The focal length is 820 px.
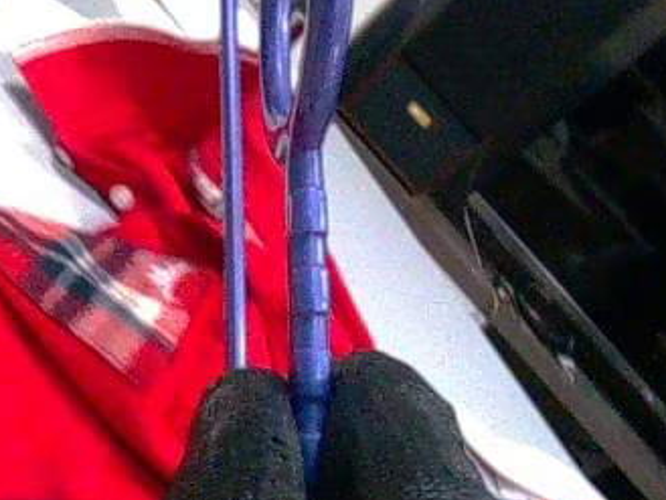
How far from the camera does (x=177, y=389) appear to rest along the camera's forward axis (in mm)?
277

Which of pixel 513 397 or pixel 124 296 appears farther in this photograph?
pixel 513 397

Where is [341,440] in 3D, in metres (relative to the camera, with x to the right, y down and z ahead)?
(0.001, 0.019, 0.082)

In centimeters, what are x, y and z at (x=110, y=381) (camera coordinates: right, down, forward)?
(-7.2, 4.2, 25.6)

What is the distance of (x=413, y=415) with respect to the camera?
8.0cm

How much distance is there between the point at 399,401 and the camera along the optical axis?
0.08 meters

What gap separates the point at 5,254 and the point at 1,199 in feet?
0.32

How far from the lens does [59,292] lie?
26.3 cm

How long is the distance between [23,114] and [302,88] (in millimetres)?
357

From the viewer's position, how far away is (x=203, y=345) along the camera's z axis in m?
0.30

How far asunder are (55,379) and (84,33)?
253mm

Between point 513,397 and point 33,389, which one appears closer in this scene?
point 33,389

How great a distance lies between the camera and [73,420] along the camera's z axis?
0.814ft

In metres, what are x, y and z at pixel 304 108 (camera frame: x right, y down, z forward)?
(-0.004, -0.016, 0.098)

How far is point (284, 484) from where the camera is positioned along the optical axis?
70 millimetres

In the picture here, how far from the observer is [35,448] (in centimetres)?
23.0

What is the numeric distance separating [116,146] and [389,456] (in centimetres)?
38.7

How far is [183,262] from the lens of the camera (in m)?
0.33

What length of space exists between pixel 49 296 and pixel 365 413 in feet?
0.66
